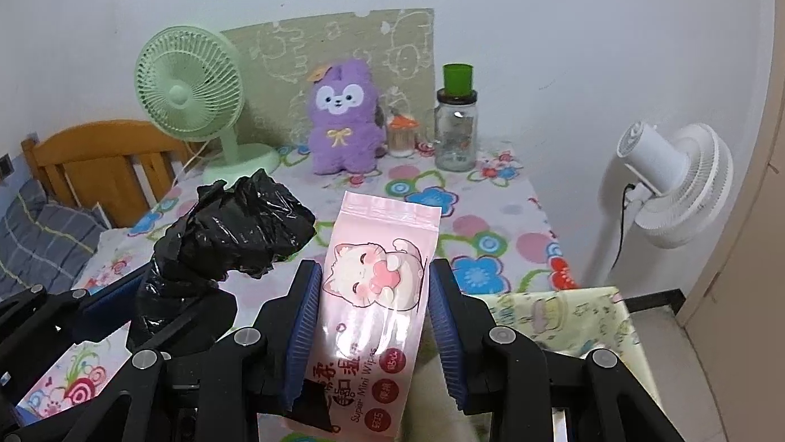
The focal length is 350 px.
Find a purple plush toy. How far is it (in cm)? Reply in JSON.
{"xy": [346, 138], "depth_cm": 62.0}
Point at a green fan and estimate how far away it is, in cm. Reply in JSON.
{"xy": [189, 89], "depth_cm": 49.6}
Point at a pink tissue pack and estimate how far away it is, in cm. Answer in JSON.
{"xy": [381, 250], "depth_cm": 12.2}
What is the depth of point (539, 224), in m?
0.469
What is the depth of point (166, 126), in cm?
54.1
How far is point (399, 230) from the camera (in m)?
0.126
